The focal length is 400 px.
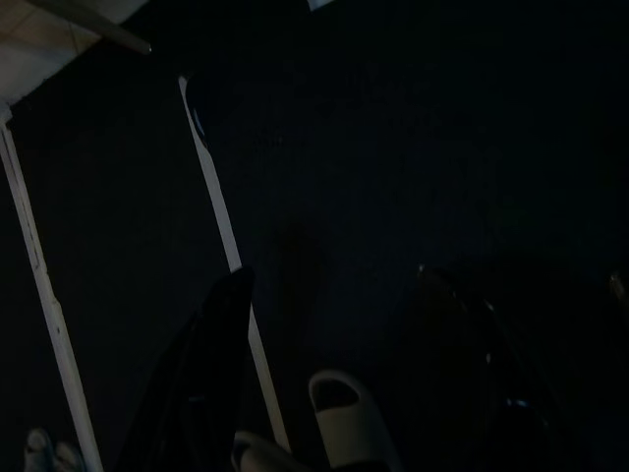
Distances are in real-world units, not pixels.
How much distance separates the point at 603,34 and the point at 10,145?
910 millimetres

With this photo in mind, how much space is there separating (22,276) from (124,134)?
0.375 m

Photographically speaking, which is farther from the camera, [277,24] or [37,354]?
[37,354]

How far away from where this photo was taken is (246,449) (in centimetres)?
52.2

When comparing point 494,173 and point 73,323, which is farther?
point 73,323

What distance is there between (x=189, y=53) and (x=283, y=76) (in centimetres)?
15.6

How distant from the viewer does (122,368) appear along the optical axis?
2.120 ft

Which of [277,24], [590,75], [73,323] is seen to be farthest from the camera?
[73,323]

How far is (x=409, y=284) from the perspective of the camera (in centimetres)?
44.1

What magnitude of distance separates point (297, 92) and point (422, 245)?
231 mm

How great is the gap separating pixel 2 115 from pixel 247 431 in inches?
28.47

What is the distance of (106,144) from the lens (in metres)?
0.625

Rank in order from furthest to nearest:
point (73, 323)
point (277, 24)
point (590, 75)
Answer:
point (73, 323), point (277, 24), point (590, 75)

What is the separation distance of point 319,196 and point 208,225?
6.73 inches

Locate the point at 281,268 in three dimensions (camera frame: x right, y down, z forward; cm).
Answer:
(-4.6, 4.2, 50.6)

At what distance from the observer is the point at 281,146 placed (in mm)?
492

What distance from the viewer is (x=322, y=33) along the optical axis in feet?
1.504

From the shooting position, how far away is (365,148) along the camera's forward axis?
0.449 meters

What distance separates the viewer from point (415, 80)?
42.0cm

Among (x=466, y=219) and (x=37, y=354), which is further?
(x=37, y=354)

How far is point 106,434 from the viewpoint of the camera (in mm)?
675

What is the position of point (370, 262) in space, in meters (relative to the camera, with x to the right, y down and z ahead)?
(0.059, 0.030, 0.457)

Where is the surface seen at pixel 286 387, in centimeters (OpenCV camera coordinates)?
(-4.1, 19.7, 51.8)
